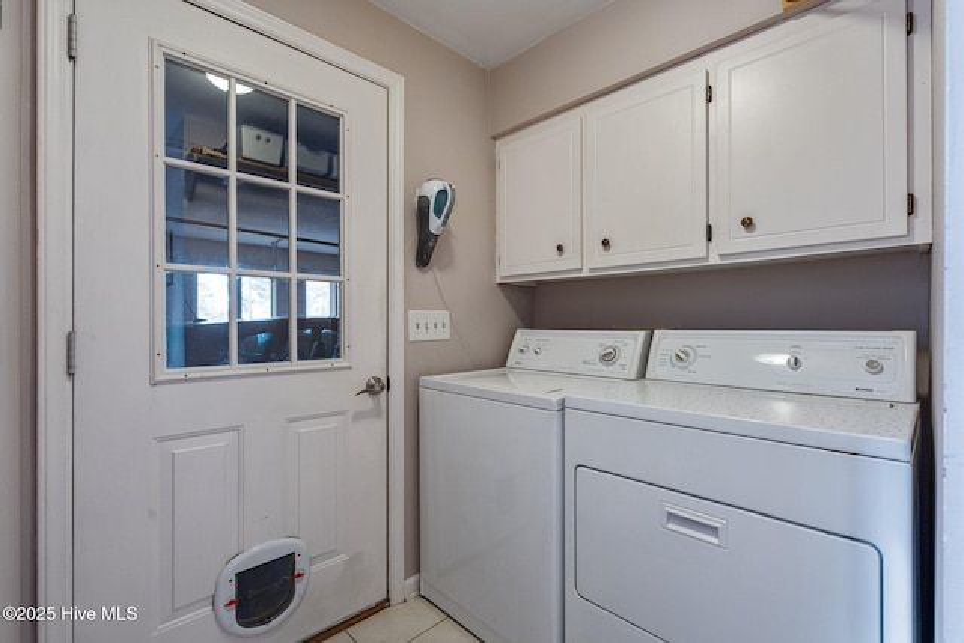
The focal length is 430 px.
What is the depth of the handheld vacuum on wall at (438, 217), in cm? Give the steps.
Endpoints: (429, 179), (428, 266)
True size ≈ 35.3 cm
Apparent size = √((429 - 428)² + (266 - 179)²) = 87 px
Depth = focal length × true size / apparent size = 430 × 35.3 / 87 = 174.5 cm
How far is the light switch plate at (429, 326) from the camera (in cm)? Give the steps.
Endpoints: (407, 326), (451, 326)
True size ≈ 18.9 cm
Apparent size = 451 - 407 = 44 px
Depth = focal length × true size / apparent size = 430 × 18.9 / 44 = 184.7 cm
